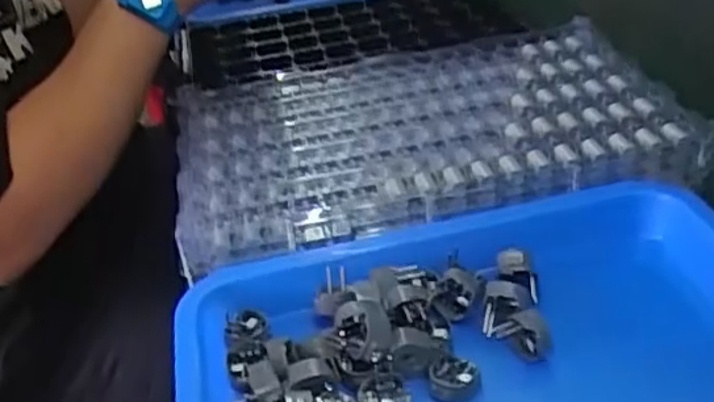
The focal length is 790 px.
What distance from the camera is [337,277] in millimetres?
479

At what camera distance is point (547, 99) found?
607 millimetres

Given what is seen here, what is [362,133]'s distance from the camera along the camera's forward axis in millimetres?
599

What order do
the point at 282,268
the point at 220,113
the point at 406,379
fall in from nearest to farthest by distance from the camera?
1. the point at 406,379
2. the point at 282,268
3. the point at 220,113

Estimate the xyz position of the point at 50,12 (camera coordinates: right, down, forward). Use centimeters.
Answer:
(-31.0, -19.1, 82.0)

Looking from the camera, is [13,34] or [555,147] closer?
[555,147]

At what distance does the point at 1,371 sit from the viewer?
666mm

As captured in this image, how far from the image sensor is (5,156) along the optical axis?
1.878 feet

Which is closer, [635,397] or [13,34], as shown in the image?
[635,397]

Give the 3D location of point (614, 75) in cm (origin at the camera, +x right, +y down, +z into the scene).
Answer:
(20.4, -9.9, 62.2)

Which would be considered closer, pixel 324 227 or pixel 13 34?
pixel 324 227

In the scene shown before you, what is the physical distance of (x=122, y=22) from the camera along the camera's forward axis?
669 mm

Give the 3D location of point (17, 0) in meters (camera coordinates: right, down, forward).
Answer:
(-0.333, -0.197, 0.797)

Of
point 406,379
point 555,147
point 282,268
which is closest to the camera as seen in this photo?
point 406,379

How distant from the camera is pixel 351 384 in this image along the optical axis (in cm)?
42.3

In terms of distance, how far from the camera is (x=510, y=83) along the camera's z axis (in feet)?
2.099

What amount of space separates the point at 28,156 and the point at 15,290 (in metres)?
0.154

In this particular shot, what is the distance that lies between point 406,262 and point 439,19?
0.408 metres

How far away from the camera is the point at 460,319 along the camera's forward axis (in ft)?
1.536

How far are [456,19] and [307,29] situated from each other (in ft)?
0.517

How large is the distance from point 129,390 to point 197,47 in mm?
347

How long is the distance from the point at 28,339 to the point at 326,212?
1.025 ft

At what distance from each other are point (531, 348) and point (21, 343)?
0.444 m
